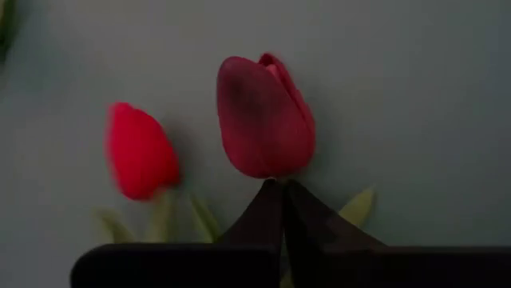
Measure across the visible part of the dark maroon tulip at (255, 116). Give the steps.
Actual size ≈ 3.7 cm
Opposite edges: (219, 120), (311, 111)
Apparent size = √((311 − 219)² + (120 − 111)²) = 92 px
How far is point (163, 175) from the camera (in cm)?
13.0
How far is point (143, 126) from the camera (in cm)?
12.9
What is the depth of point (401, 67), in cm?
10.0
